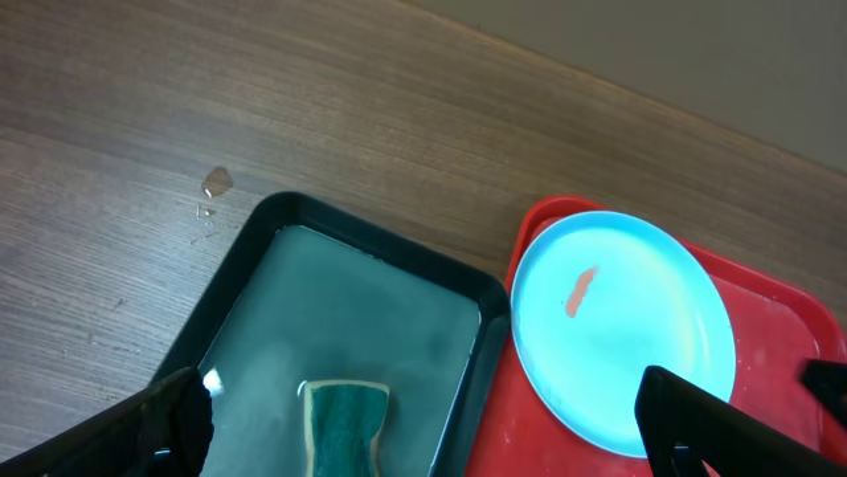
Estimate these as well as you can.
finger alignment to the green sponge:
Left by 48 millimetres / down by 136 millimetres.
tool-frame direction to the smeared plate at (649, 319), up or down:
Down.
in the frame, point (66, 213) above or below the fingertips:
Above.
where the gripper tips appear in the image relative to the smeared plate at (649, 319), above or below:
Below.
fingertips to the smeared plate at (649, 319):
315 millimetres.
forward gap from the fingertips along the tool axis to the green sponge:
123 millimetres.
